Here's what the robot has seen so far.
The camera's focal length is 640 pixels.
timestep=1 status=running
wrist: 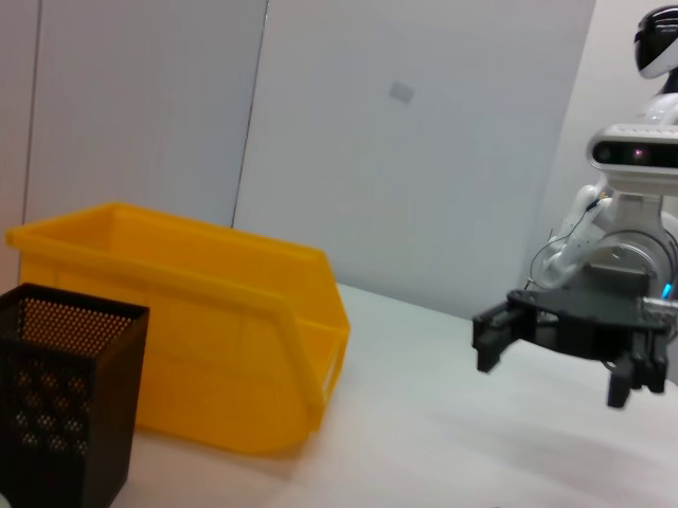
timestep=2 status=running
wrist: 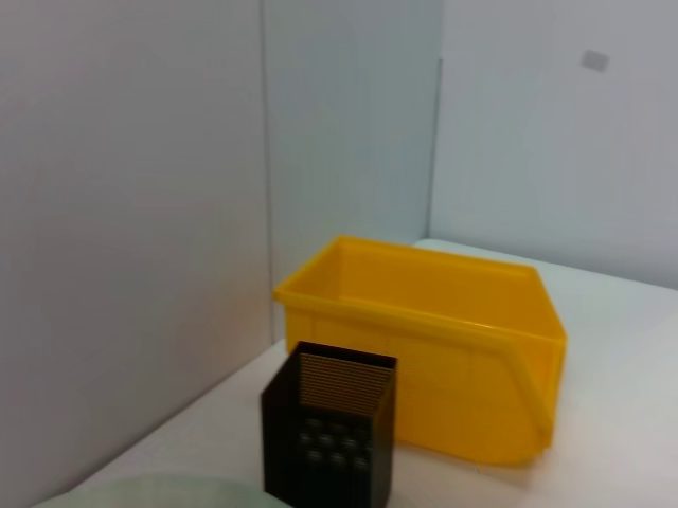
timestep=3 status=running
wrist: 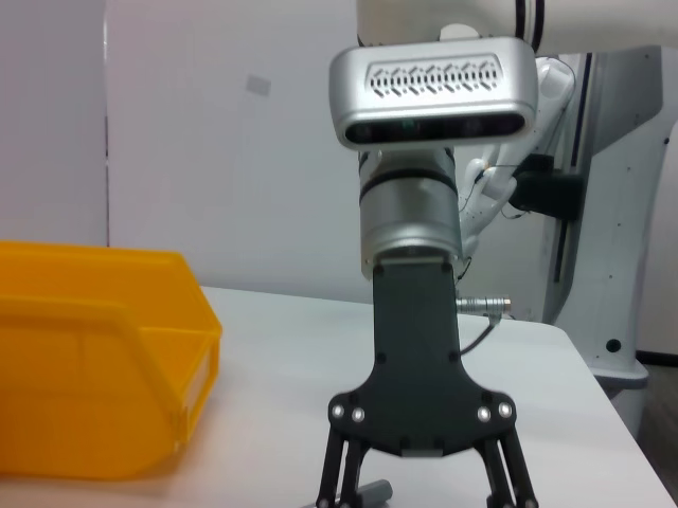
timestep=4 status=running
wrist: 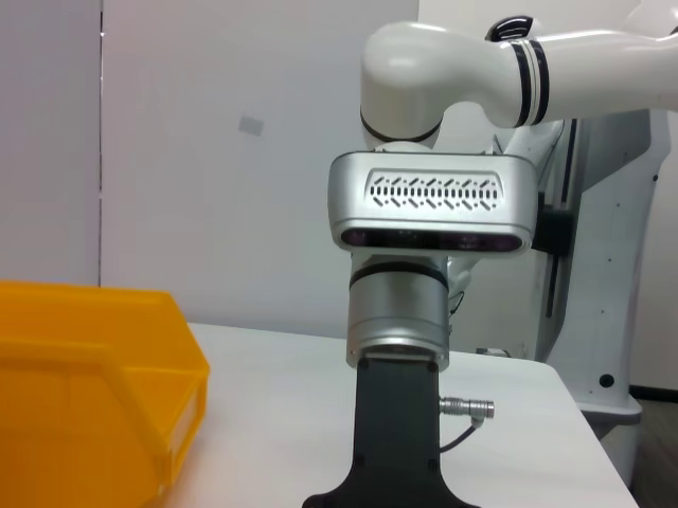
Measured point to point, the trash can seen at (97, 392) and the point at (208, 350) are 369 millimeters apart.
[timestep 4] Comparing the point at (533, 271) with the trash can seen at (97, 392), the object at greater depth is the point at (533, 271).
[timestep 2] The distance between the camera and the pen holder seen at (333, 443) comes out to 388 millimeters.
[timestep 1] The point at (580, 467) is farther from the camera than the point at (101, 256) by 110 millimeters.
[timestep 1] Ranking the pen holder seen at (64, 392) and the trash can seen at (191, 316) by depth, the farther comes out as the trash can.
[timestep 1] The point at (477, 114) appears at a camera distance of 831 millimeters.
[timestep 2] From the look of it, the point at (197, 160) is 519 millimeters from the camera.
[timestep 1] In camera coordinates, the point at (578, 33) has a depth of 788 millimeters.
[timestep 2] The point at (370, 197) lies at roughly 797 millimeters from the camera.
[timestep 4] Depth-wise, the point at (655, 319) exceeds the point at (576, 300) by 679 millimeters.
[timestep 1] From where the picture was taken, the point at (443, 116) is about 841 millimeters away.
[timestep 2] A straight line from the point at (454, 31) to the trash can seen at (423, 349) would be 563 millimeters long.
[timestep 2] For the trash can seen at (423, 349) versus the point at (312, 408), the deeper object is the trash can seen at (423, 349).
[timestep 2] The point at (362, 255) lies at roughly 611 millimeters from the camera.
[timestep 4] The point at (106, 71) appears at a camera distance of 847 millimeters.
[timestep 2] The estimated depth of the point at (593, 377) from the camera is 624 millimeters.
